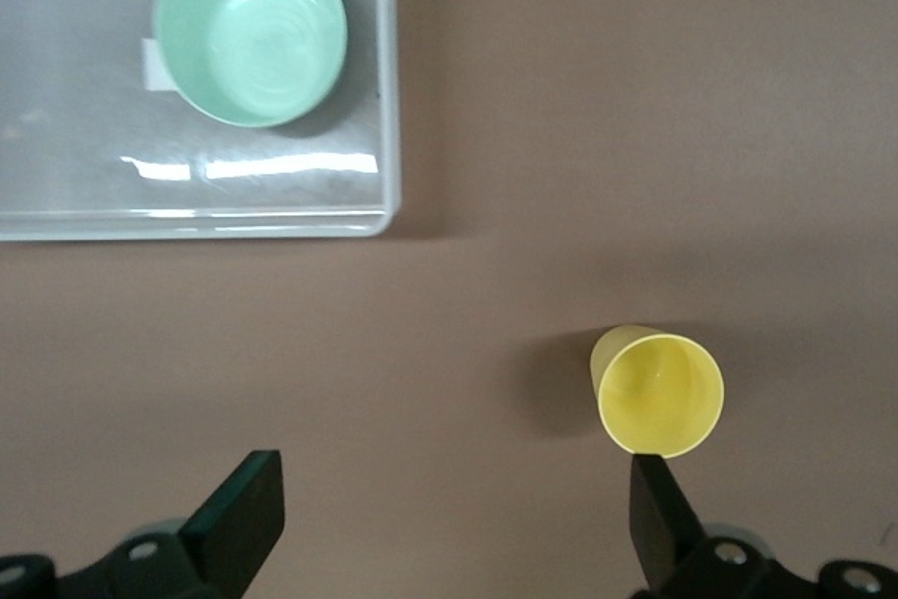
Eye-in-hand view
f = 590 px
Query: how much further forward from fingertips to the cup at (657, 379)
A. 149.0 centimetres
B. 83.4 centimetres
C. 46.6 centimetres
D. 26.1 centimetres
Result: D
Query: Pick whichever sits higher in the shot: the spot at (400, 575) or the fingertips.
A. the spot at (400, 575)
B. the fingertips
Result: B
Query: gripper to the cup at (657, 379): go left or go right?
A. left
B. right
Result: B
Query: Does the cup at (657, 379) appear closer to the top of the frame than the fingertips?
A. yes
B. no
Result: A
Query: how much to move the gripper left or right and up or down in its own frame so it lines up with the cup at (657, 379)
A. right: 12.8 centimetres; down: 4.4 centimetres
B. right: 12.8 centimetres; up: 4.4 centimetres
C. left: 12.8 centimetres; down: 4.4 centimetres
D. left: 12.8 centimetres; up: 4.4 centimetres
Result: A
